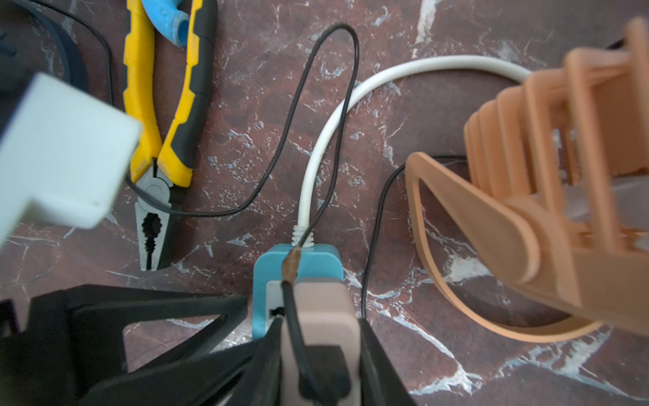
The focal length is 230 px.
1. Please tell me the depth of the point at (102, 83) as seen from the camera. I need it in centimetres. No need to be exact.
17 centimetres
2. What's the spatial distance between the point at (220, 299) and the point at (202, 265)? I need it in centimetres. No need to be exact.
4 centimetres
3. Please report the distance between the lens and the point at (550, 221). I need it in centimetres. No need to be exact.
6 centimetres
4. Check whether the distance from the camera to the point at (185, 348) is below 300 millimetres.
Yes
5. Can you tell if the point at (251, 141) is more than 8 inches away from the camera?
No
